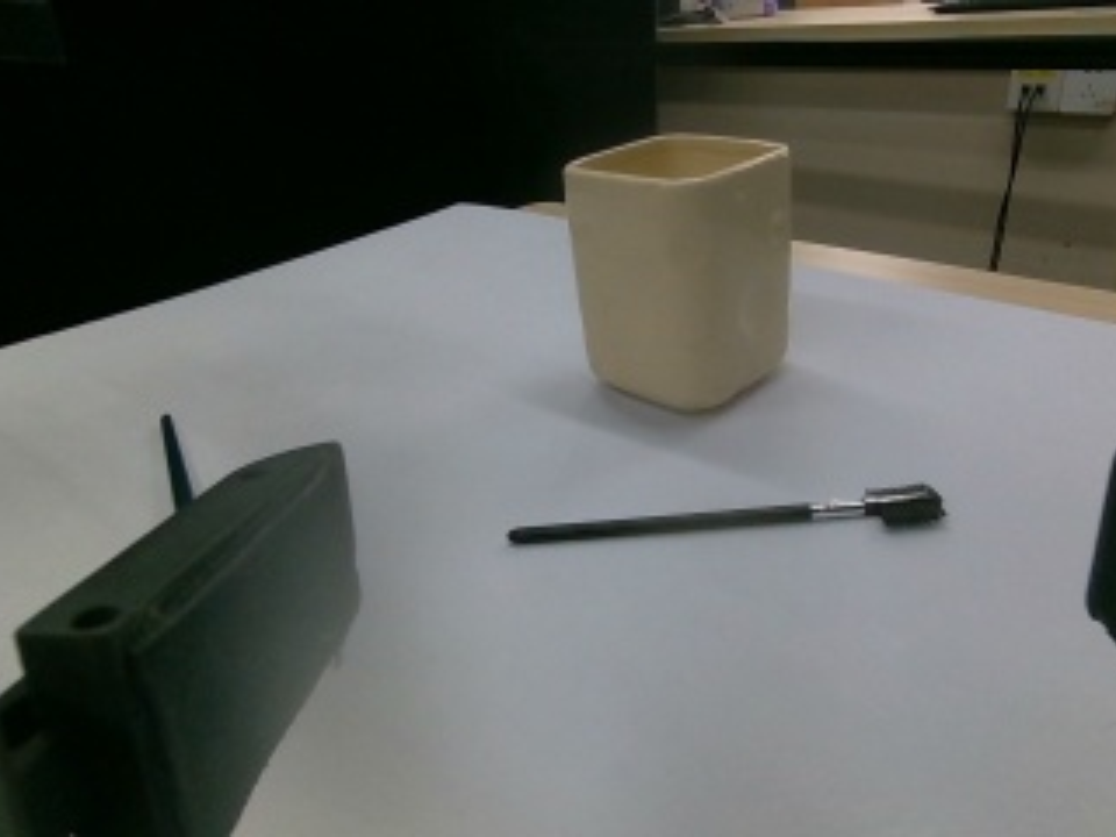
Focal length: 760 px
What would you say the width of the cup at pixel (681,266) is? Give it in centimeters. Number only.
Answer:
9.8
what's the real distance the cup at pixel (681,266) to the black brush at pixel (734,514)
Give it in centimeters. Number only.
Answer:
10.4
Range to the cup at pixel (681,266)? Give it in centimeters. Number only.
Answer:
31.1
